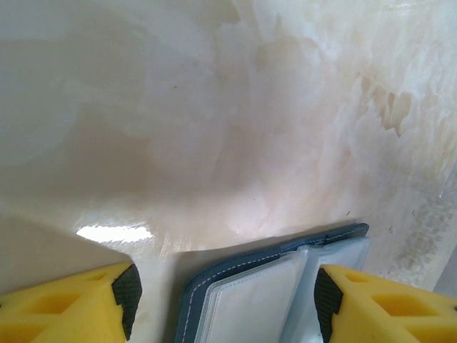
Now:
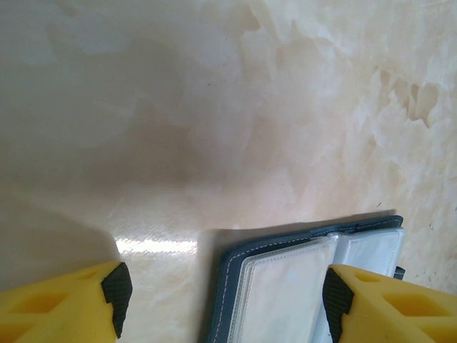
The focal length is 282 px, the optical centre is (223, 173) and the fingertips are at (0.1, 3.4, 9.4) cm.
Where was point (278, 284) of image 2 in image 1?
[245, 307]
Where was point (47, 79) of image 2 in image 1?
out of view
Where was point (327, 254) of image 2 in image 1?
[297, 271]
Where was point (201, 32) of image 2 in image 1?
[168, 21]
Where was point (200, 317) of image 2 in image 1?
out of view
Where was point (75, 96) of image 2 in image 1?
out of view
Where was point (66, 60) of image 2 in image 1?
out of view
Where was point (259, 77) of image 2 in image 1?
[235, 80]
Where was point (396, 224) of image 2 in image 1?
[362, 232]
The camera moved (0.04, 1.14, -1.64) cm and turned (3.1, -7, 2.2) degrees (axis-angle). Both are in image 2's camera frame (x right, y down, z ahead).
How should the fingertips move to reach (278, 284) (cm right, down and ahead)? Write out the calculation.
In image 1: (245, 307)
Lens distortion: small
With the camera's turn undone = (245, 307) rotated by (-3.1, 7, -2.2) degrees = (287, 327)
Disparity in y = 327 - 284 = 43 px
Pixels from centre = 327 - 173 = 154 px
Depth = (focal length * move down - pixels from centre * move ahead) / disparity = (282 * 1.14 - 154 * (-1.64)) / 43 = (321.48 - (-252.56)) / 43 = 574.04 / 43 = 13.3 cm
Right of the camera = (x - centre x) * depth / focal length = (278 - 223) * 13.3 / 282 = 2.6 cm
Down from the camera = (y - centre y) * depth / focal length = (284 - 173) * 13.3 / 282 = 5.2 cm
Offset = (right, down, depth) - fingertips = (2.6, 5.2, 13.3) - (0.1, 3.4, 9.4) = (2.5, 1.8, 3.9) cm
Between the fingers? no
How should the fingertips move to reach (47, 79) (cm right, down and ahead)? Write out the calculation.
In image 1: out of view, so can't triangulate
Estimated depth: about 7.4 cm
Right of the camera = (x - centre x) * depth / focal length = (47 - 223) * 7.4 / 282 = -4.6 cm
Down from the camera = (y - centre y) * depth / focal length = (79 - 173) * 7.4 / 282 = -2.5 cm
Offset = (right, down, depth) - fingertips = (-4.6, -2.5, 7.4) - (0.1, 3.4, 9.4) = (-4.7, -5.9, -2.0) cm
Between the fingers? no
